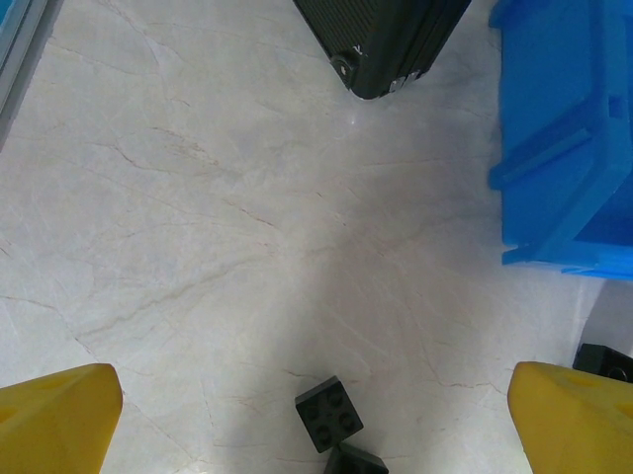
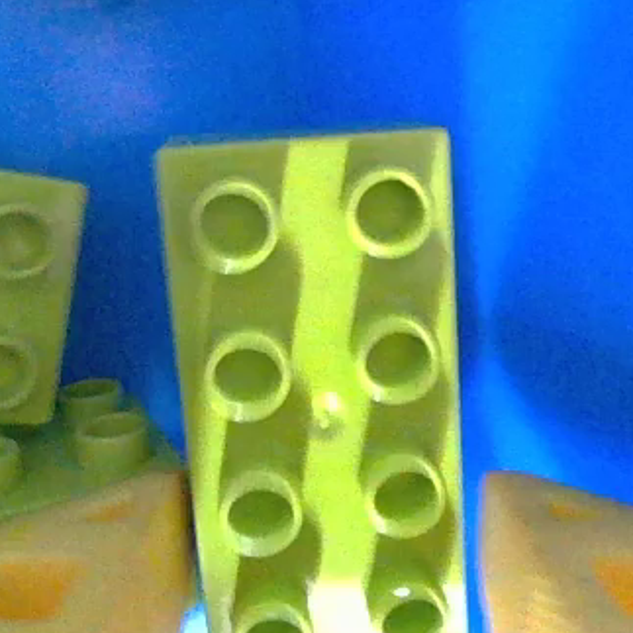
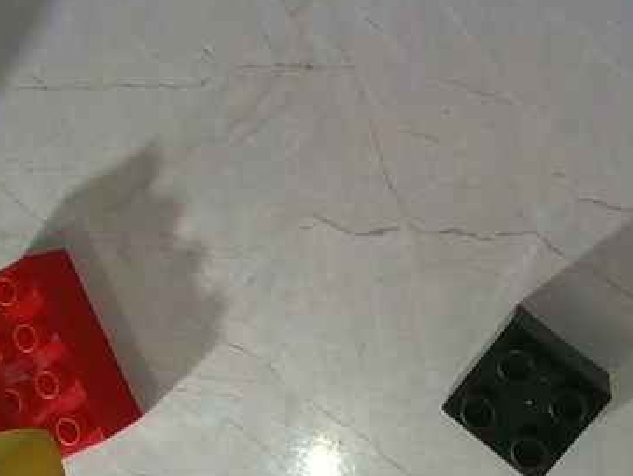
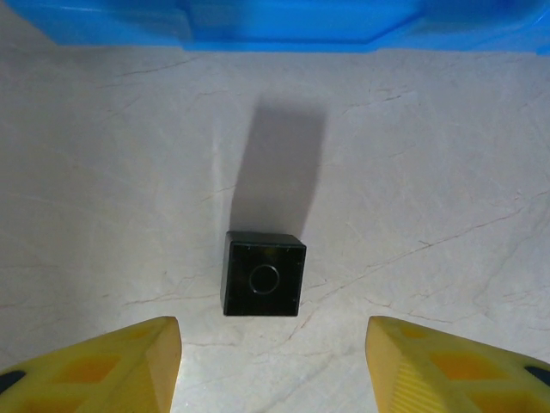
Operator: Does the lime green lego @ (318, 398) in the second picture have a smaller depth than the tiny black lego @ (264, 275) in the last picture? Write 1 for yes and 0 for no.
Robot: 1
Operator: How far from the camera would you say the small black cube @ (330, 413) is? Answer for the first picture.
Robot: 23.5 cm
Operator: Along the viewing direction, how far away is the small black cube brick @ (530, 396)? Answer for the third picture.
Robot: 17.8 cm
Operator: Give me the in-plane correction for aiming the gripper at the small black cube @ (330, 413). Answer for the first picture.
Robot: right: 1.1 cm, down: 12.7 cm
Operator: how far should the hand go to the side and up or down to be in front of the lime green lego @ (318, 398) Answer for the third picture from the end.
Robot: left: 0.2 cm, up: 1.9 cm
